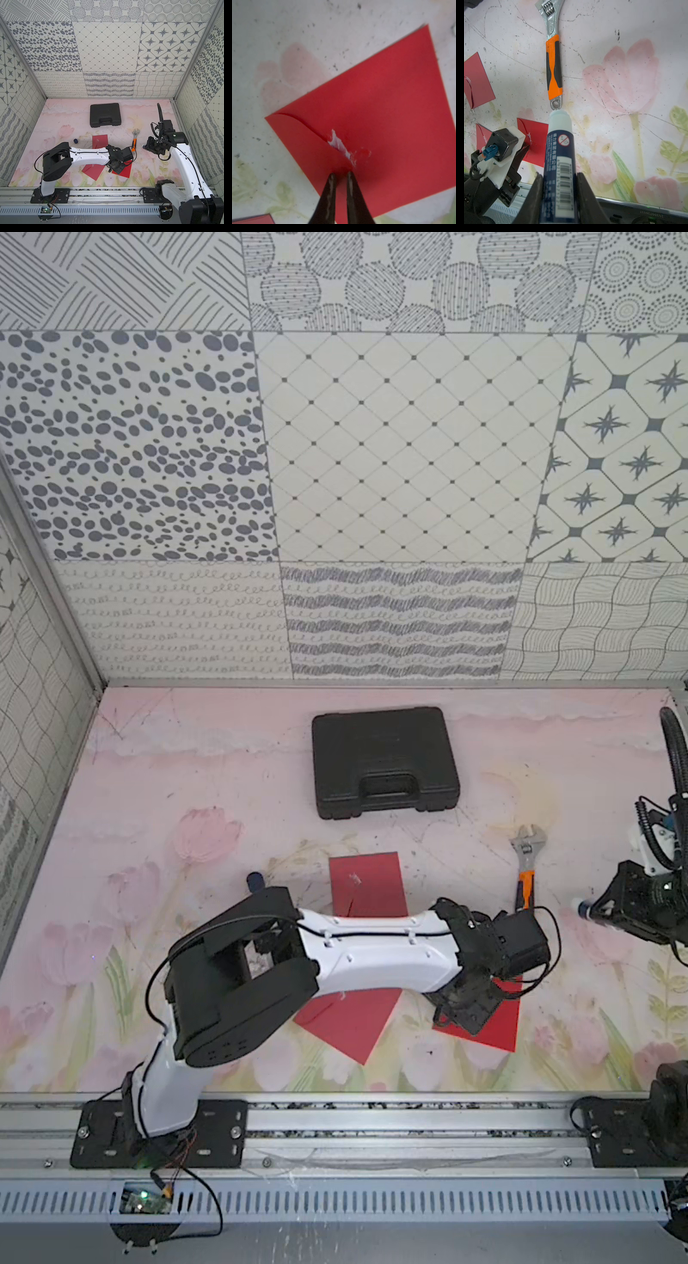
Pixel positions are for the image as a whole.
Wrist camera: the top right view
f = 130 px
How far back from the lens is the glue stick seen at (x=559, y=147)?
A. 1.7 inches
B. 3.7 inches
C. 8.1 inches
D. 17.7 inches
B

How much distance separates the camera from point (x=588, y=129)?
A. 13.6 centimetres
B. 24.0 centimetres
B

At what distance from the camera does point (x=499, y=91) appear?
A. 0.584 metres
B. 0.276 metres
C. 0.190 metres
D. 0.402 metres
B

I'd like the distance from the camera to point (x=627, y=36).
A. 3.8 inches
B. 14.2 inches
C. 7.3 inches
C

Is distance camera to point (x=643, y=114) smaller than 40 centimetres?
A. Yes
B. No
A

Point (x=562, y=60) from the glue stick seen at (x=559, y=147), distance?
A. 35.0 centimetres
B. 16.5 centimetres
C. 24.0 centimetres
B

